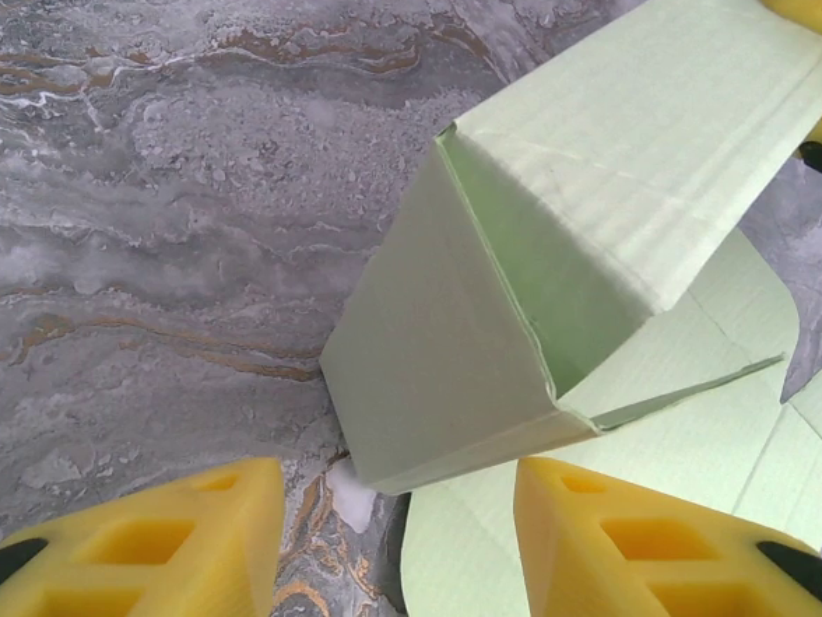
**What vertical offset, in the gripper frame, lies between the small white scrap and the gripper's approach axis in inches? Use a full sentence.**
The TCP, moving up or down in the tool frame to center on the small white scrap, needs to go 1.9 inches down.

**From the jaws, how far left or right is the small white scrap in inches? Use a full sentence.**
Measured sideways from the fingers, the position of the small white scrap is 0.5 inches left.

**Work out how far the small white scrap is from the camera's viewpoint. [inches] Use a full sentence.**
The image puts the small white scrap at a depth of 6.0 inches.

